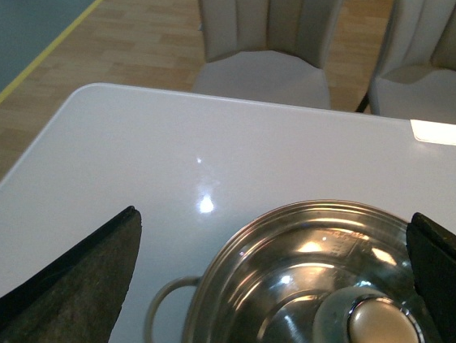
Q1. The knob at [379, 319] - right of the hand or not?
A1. Yes.

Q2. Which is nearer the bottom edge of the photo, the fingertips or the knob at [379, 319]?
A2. The knob at [379, 319].

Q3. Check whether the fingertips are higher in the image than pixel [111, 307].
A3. Yes.

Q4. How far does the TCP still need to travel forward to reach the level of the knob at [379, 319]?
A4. Approximately 0.039 metres.

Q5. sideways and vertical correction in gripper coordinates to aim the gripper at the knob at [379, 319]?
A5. 0.073 metres to the right; 0.112 metres down.

